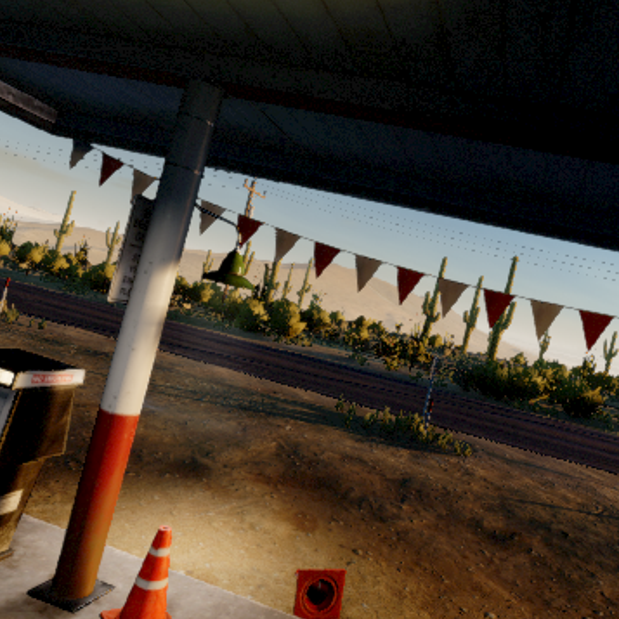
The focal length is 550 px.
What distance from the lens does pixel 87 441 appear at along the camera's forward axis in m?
8.38

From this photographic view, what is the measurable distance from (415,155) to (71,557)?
429cm

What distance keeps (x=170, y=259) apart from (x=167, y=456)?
466 cm

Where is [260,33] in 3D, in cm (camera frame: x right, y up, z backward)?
(-28, 178, -368)

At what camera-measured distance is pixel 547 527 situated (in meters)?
7.92

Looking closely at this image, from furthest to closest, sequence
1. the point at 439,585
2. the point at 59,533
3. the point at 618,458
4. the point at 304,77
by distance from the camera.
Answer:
the point at 618,458, the point at 439,585, the point at 59,533, the point at 304,77

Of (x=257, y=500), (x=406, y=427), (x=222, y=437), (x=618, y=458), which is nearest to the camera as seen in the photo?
(x=257, y=500)

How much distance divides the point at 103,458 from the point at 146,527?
216 centimetres

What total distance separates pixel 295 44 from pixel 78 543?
12.4 ft

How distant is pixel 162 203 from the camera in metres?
4.30

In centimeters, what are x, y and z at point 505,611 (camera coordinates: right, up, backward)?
(205, -314, -552)

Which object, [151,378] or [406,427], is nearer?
[406,427]

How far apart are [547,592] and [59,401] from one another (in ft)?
18.0

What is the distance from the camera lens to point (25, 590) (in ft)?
14.5

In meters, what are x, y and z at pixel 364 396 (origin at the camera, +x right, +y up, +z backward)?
(1.72, -2.53, -16.15)

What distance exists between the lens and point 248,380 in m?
15.1

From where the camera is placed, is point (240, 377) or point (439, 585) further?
point (240, 377)

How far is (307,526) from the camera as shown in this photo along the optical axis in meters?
6.71

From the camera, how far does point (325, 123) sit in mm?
5098

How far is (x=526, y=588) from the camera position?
6102mm

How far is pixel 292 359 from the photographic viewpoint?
71.3 ft

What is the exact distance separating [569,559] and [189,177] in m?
6.73
